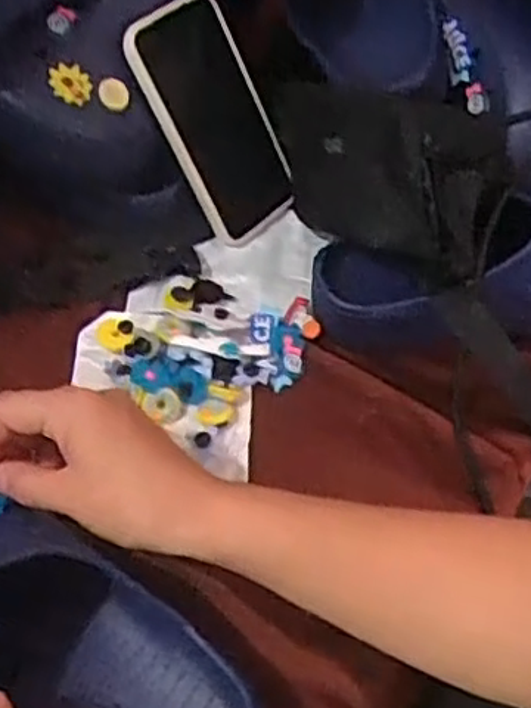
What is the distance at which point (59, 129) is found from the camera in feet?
1.94

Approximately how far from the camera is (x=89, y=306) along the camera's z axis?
611mm

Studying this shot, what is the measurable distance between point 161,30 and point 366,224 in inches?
7.57

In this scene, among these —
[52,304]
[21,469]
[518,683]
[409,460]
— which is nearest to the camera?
[518,683]

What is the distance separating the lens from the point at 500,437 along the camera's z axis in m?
0.56

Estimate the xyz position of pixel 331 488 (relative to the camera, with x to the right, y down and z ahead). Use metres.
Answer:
(0.041, 0.084, 0.535)

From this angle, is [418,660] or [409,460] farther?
[409,460]

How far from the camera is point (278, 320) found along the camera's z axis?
0.60 meters

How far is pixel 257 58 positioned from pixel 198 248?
0.477 ft

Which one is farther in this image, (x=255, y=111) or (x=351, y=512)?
(x=255, y=111)

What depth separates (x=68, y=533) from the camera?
44.5 cm

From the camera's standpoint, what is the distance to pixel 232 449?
54.5 centimetres

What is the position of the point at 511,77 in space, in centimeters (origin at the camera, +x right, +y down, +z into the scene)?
(18.4, -20.7, 64.9)

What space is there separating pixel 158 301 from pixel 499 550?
32.2 cm

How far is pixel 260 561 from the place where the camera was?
41.9cm

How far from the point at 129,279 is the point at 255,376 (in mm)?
138

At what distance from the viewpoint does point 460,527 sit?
0.42 metres

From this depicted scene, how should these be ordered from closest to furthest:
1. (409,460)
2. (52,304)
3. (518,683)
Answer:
1. (518,683)
2. (409,460)
3. (52,304)

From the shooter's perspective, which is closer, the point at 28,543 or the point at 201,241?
the point at 28,543

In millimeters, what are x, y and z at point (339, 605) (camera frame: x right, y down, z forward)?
(36, 122, 418)

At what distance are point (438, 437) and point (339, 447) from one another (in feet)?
0.21

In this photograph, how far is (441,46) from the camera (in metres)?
0.65
